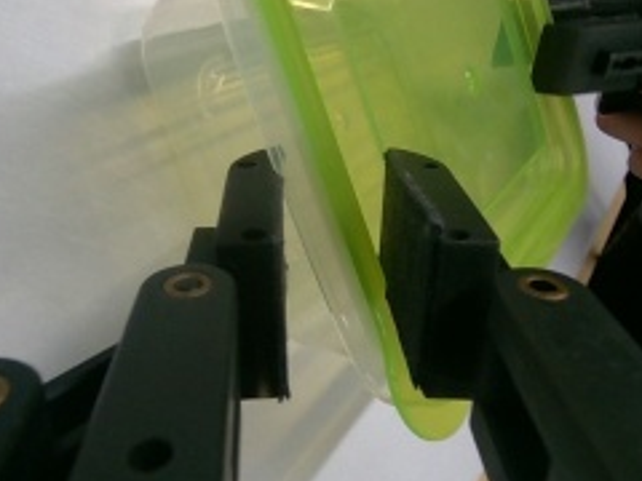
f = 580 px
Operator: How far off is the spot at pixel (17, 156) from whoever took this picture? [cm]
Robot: 11.0 centimeters
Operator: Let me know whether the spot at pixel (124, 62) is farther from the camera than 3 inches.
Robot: Yep
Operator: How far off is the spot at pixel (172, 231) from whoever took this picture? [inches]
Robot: 5.2 inches
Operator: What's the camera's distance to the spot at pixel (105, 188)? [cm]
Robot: 12.3 centimeters
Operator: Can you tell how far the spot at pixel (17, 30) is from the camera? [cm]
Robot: 11.6 centimeters
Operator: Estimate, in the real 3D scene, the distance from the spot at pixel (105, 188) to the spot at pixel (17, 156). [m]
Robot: 0.019 meters
